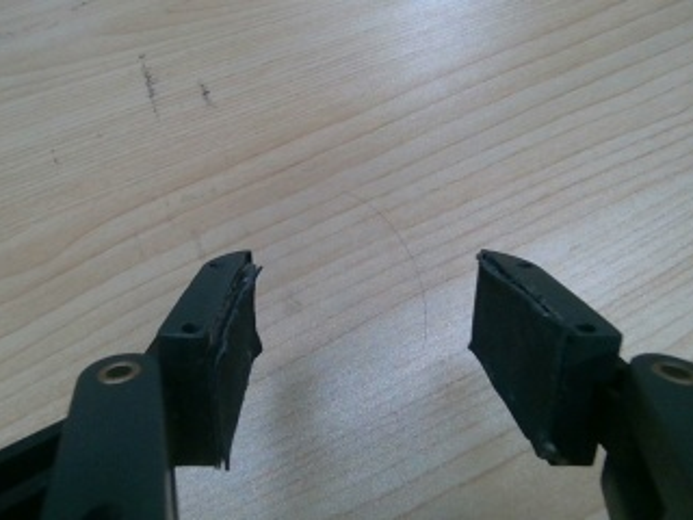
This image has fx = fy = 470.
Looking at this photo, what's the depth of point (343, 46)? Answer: 195mm
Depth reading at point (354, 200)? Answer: 159mm
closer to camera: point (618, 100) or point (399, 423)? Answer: Point (399, 423)
